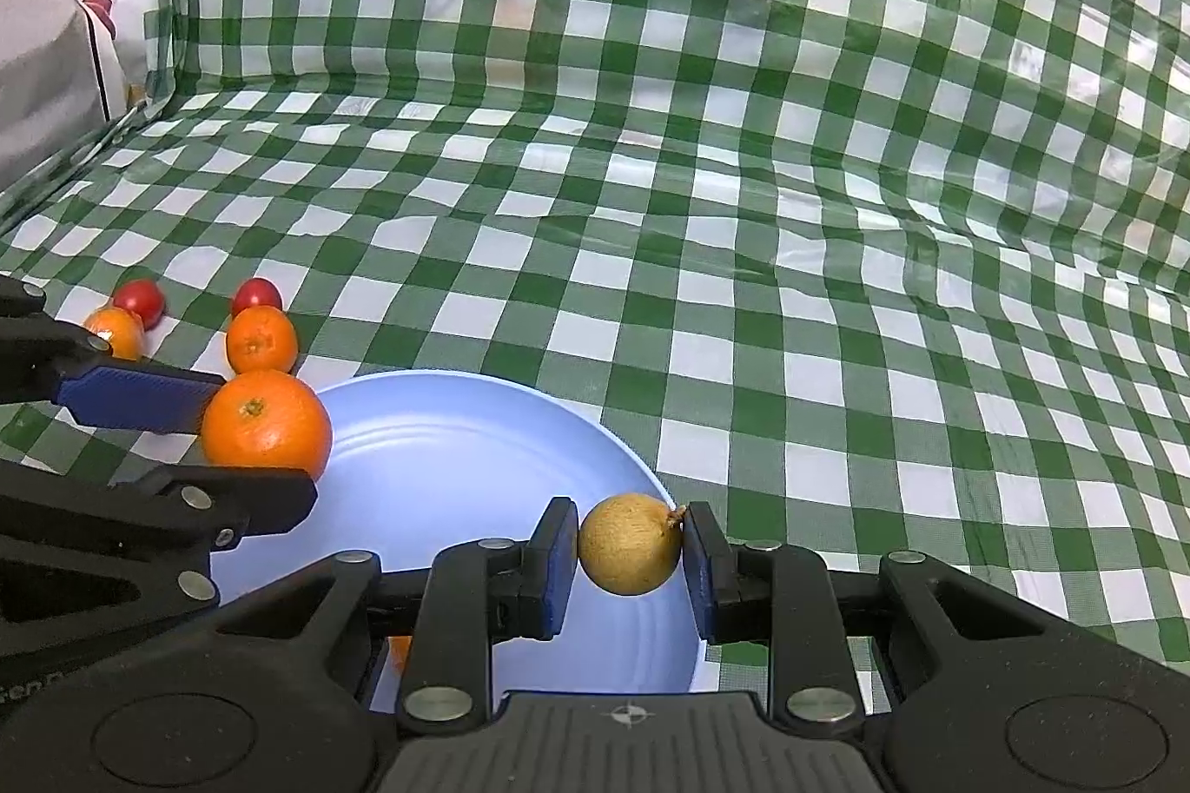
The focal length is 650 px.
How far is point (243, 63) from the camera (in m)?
0.484
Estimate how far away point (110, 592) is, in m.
0.071
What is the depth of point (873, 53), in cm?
45.7
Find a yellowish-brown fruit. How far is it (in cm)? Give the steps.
Pixel: (629, 535)
Endpoints: (626, 595), (632, 493)
Apparent size = √((632 − 626)² + (595 − 493)²) = 102 px
Physical size ≈ 2.3 cm
Depth = focal length × physical size / apparent size = 650 × 2.3 / 102 = 14.7 cm
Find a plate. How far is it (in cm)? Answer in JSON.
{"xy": [436, 461], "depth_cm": 26.3}
